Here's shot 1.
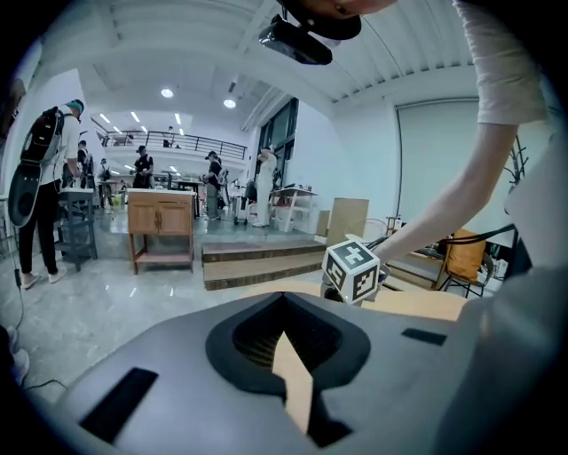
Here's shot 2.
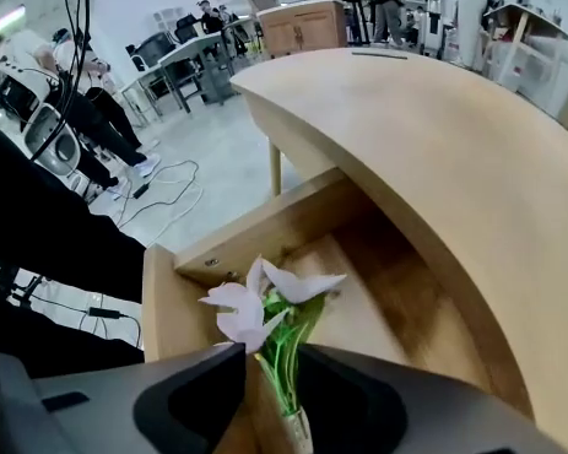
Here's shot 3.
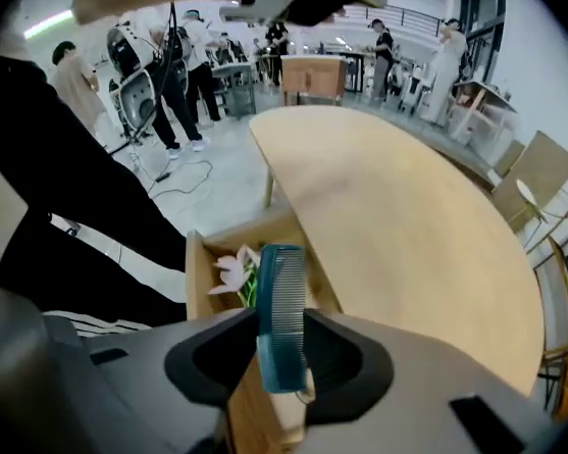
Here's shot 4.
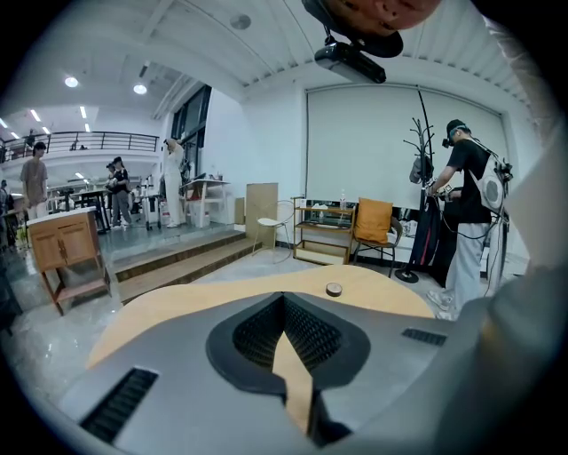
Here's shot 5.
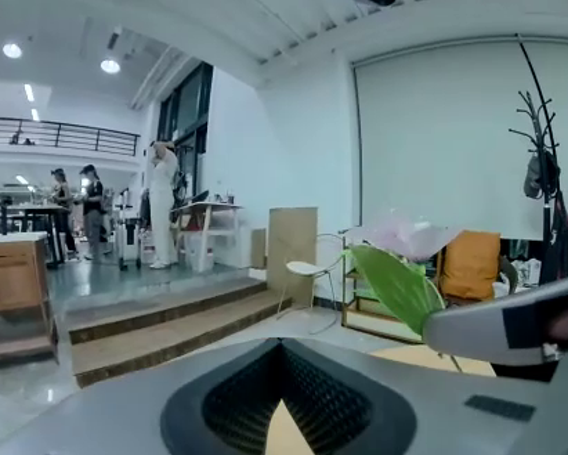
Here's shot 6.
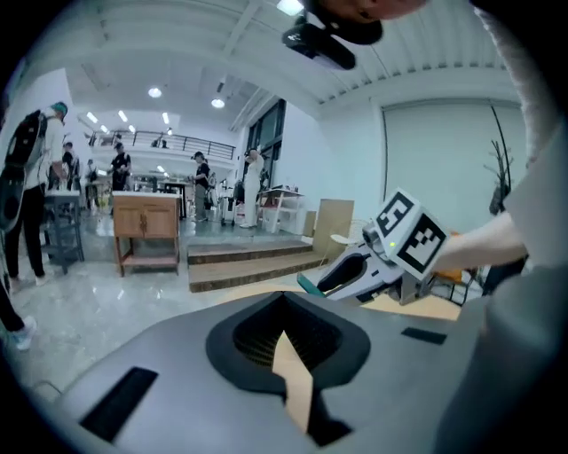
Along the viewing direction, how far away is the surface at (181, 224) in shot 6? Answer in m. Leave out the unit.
2.02
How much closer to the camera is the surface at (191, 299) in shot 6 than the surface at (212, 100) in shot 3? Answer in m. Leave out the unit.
0.91
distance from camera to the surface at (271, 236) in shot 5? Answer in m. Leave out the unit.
2.39
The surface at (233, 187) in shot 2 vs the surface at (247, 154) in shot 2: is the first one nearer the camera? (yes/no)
yes
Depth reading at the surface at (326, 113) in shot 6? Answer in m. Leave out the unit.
2.14
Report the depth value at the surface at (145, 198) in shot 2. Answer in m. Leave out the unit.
1.04
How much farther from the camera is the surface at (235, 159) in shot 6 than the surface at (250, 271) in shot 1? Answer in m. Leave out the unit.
3.93
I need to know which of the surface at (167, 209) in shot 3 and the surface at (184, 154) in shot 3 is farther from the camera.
surface at (184, 154) in shot 3
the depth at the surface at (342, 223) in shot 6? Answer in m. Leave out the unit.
1.97
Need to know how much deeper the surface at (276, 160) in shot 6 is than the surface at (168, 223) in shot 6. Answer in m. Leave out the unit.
3.14
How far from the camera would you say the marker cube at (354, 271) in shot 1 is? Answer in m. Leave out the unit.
0.17
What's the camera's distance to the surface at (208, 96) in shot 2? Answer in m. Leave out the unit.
2.05
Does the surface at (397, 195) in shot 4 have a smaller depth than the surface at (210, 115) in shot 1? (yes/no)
yes
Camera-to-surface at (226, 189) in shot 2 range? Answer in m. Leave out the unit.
0.93
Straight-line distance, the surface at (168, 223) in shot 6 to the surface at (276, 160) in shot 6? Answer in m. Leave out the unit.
3.88
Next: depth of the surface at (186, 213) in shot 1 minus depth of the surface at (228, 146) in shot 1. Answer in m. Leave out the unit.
-3.61
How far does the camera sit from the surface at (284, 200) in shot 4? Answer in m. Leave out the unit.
1.99
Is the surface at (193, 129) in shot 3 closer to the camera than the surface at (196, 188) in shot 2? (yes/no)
no
